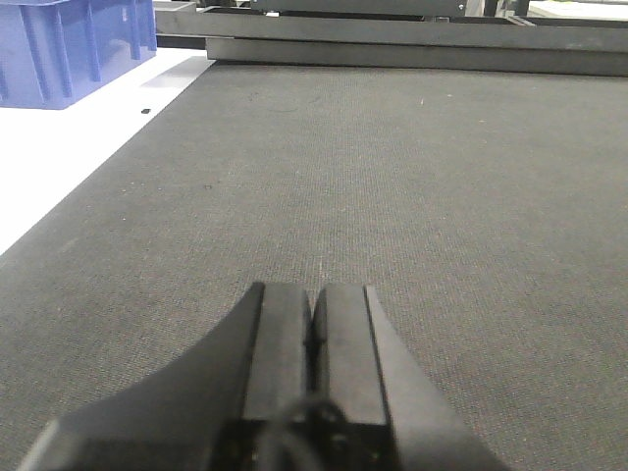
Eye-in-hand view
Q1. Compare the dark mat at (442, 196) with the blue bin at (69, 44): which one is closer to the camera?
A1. the dark mat

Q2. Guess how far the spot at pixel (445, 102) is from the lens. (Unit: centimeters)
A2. 74.2 centimeters

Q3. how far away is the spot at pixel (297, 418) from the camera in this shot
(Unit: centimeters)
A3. 6.6 centimeters

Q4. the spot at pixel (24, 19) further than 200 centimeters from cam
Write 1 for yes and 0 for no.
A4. 0

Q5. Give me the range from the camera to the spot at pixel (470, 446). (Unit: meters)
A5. 0.066 meters

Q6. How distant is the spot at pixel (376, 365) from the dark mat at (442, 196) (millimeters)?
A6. 400 millimeters

